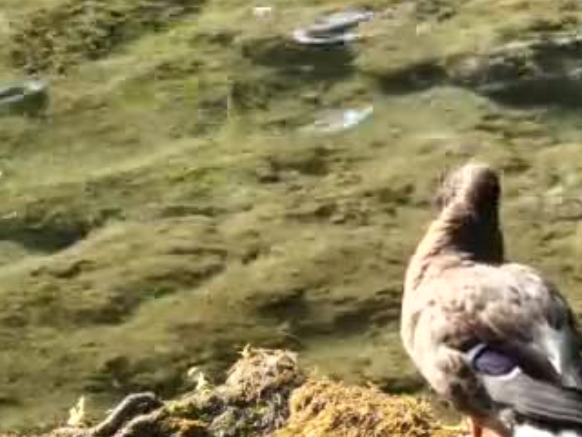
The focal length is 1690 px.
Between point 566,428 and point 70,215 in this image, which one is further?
point 70,215

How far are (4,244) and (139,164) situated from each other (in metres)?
0.71

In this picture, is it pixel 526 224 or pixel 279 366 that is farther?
pixel 526 224

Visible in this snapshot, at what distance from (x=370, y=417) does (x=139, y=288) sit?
2046 millimetres

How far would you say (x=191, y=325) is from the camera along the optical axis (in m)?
5.58

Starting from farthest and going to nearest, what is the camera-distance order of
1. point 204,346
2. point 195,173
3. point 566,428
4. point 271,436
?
1. point 195,173
2. point 204,346
3. point 271,436
4. point 566,428

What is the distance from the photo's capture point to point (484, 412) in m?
3.54

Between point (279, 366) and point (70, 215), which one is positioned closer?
point (279, 366)

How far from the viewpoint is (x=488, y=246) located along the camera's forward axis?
4182 millimetres

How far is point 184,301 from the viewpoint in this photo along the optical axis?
18.7 feet

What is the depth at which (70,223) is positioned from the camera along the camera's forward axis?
245 inches

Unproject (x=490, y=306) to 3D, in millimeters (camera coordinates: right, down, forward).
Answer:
(427, 189, 3642)

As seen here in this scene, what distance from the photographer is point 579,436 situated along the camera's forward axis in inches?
129

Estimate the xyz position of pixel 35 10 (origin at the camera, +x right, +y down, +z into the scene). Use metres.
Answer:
(-1.20, -0.98, 7.95)

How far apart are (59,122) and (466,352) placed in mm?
3682

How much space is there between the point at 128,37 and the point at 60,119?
0.86 meters

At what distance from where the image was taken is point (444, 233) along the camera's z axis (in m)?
4.19

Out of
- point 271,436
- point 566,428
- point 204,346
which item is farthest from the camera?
point 204,346

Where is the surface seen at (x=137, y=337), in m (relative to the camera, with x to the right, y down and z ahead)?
(-0.50, 0.39, 5.53)

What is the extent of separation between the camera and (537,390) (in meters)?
3.36

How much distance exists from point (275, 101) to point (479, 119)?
0.85 metres

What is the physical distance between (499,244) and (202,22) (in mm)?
3794

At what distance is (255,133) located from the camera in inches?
266
